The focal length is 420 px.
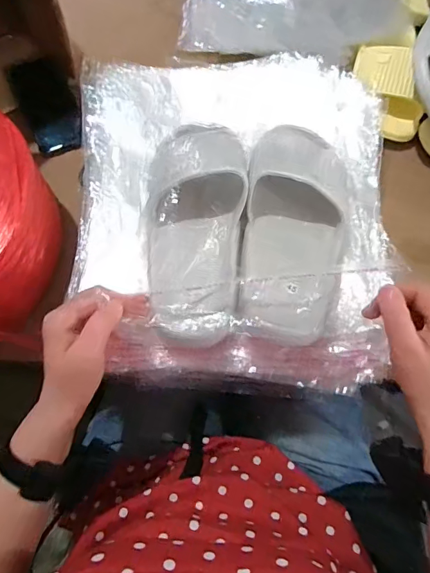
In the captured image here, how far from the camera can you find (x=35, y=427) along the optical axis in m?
0.376

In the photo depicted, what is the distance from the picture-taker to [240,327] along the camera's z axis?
394 millimetres

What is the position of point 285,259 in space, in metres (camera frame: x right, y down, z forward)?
(0.075, -0.029, 0.443)

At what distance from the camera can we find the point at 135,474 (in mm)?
519

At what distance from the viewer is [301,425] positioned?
21.11 inches

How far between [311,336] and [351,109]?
0.332 meters

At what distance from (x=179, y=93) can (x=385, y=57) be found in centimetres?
31.3

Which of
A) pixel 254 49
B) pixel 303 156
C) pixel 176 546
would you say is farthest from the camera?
pixel 254 49

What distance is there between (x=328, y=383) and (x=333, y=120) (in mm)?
334

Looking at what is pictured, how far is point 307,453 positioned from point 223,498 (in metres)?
0.138

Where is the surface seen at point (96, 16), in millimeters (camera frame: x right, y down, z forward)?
(-288, -654, 1004)

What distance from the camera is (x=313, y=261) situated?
1.443 feet

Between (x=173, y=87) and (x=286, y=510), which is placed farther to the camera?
(x=173, y=87)

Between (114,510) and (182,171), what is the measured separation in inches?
14.00

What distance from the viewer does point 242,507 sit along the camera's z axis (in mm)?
433

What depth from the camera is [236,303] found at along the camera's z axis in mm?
411

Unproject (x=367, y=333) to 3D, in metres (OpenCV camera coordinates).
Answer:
(0.156, 0.048, 0.433)

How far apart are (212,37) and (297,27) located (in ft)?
0.445

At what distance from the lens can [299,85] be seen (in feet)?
1.823

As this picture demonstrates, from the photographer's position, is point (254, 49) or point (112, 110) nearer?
point (112, 110)

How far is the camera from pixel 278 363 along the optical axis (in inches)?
17.18

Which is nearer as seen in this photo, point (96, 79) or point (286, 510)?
point (286, 510)

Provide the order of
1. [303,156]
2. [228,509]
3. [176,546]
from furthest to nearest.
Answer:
[303,156] > [228,509] > [176,546]
